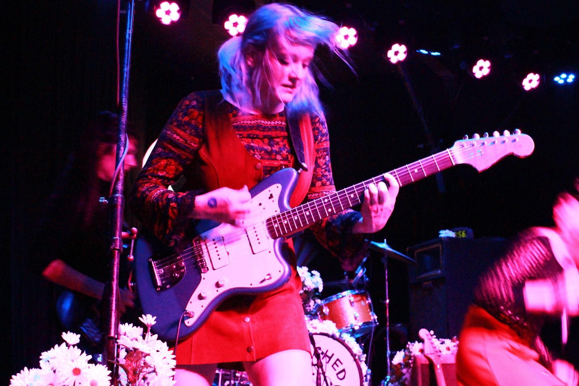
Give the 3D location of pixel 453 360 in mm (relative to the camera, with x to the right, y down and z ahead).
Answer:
(1142, 1171, 3455)

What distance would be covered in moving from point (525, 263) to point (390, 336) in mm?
5149

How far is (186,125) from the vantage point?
186cm

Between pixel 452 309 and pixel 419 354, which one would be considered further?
pixel 452 309

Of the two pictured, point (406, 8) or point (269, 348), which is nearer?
point (269, 348)

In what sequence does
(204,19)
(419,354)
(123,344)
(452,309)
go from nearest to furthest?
1. (123,344)
2. (419,354)
3. (452,309)
4. (204,19)

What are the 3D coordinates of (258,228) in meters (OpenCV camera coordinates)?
(-0.11, 0.13, 1.84)

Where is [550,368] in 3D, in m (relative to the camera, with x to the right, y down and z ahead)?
(0.93, 0.62, 1.75)

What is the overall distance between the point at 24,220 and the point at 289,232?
140 inches

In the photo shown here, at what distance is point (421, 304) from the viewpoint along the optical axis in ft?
20.0

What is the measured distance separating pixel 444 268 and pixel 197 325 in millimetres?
4482

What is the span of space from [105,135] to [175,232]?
157 centimetres

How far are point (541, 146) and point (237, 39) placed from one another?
246 inches

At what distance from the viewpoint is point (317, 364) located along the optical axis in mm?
3818

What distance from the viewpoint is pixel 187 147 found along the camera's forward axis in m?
1.84

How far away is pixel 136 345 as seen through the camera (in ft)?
4.69

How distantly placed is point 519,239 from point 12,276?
400 cm

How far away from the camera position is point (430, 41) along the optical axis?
20.4 feet

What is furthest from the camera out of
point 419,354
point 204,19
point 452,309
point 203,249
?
point 204,19

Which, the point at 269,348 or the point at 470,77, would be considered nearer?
the point at 269,348

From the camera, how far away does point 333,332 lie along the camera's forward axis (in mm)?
4324

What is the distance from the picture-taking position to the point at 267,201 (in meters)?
1.86

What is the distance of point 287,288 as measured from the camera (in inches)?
69.4
